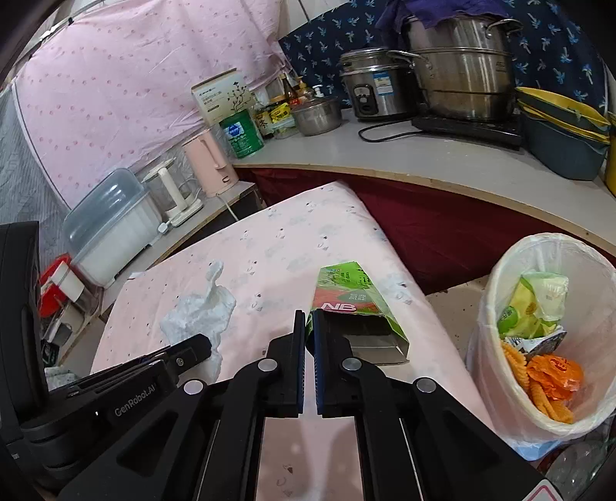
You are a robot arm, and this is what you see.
Operator: Estimate the distance from the camera to the counter located at (423, 158).
A) 0.22 meters
B) 0.39 meters
Robot: B
Operator: Quick check: how far is the tissue located at (200, 311) from the empty green carton located at (354, 304)?
A) 0.11 meters
B) 0.23 meters
Robot: A
Operator: In this image, is the spot at pixel (403, 224) over 1 meter away from the camera?
A) No
B) Yes
Robot: A
Operator: Looking at this photo, what's the depth of the empty green carton located at (354, 304)?
A) 0.15 meters
B) 0.07 meters
Robot: A
Operator: Looking at this photo, what's the depth of the tissue located at (200, 311)?
A) 0.09 meters
B) 0.16 meters
Robot: B
